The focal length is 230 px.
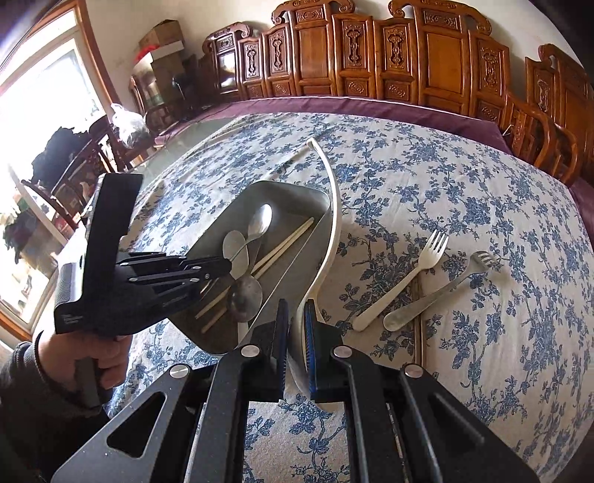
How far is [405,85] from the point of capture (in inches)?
31.73

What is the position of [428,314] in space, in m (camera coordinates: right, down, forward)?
(0.136, 0.065, 0.199)

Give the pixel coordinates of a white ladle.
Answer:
(336,219)

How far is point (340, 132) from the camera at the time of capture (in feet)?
1.516

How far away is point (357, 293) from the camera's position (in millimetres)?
232

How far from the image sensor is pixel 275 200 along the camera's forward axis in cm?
30.9

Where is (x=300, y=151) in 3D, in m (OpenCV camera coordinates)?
(0.010, -0.201, 0.434)

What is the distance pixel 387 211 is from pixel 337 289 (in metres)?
0.137

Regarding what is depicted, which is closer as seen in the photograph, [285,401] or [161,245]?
[285,401]

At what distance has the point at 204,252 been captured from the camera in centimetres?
26.0

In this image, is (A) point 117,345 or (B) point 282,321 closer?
(B) point 282,321

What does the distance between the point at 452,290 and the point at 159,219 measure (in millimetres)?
499

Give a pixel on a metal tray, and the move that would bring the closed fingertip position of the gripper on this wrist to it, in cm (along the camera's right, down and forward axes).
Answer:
(293, 193), offset (-0.3, -10.9, 15.6)

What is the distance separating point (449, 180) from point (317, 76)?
3.661 feet

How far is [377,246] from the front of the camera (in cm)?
26.3

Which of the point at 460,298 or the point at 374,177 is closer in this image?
the point at 460,298

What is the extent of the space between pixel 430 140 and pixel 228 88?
1574 mm

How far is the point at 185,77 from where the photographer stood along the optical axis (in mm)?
1229

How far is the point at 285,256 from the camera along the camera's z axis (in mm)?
278
